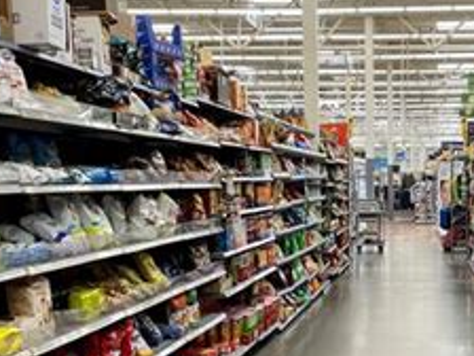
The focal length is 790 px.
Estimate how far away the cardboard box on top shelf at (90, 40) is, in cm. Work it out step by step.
Opposite edges: (90, 13), (92, 70)
Actual size ≈ 28.8 cm
Size in the image = √((92 - 90)² + (70 - 13)²) = 57 px
Depth = focal length · actual size / size in the image = 790 · 28.8 / 57 = 399.2 cm
